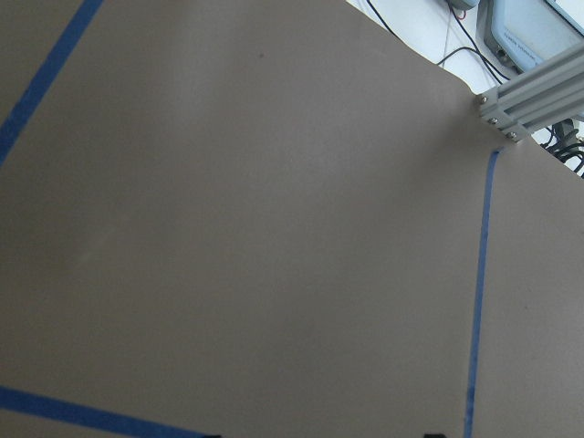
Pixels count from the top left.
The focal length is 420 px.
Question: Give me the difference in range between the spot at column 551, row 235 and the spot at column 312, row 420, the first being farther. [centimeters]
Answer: 20.5cm

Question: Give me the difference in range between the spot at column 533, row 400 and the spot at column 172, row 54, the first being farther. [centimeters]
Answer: 10.4cm

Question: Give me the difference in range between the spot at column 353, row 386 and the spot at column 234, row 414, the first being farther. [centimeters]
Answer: 4.7cm

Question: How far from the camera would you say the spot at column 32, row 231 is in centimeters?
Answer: 23.6cm

